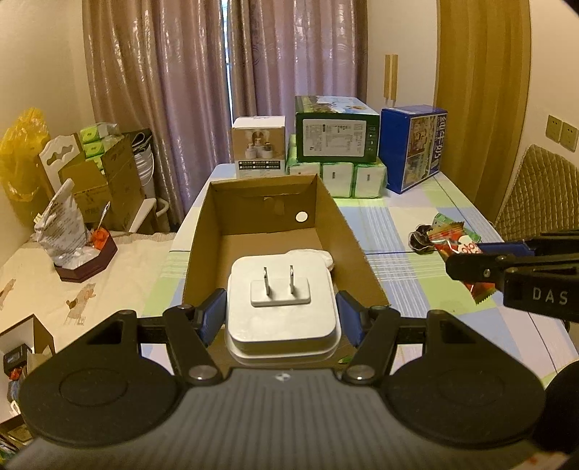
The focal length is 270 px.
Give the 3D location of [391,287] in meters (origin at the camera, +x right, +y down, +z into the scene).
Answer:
(0.195, 0.103, 0.445)

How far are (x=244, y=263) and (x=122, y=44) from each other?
1.947m

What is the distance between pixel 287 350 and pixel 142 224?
4.510ft

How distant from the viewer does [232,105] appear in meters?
1.513

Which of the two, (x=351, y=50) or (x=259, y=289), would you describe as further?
(x=351, y=50)

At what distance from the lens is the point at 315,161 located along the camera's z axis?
652mm

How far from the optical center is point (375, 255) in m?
0.517

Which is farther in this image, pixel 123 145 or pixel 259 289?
pixel 123 145

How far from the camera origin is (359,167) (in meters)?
0.647

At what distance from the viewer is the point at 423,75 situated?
769mm

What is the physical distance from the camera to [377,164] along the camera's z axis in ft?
2.135

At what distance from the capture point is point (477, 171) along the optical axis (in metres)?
0.884

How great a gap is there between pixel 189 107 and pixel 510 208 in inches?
72.33

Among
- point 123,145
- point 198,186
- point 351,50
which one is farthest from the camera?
point 198,186

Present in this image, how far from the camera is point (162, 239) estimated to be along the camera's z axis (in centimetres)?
102.6

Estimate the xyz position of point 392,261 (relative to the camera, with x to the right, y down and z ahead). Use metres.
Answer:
(0.217, 0.063, 0.502)

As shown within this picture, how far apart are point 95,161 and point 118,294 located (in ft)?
2.050

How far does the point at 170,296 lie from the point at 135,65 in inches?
64.65

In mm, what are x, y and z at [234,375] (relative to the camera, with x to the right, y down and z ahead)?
(-12, 36, 59)

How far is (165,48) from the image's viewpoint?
126.1 centimetres

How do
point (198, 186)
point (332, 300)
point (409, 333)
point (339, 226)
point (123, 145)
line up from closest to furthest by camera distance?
point (409, 333)
point (332, 300)
point (339, 226)
point (123, 145)
point (198, 186)

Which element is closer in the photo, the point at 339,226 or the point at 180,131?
the point at 339,226

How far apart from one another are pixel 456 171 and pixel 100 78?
7.162ft
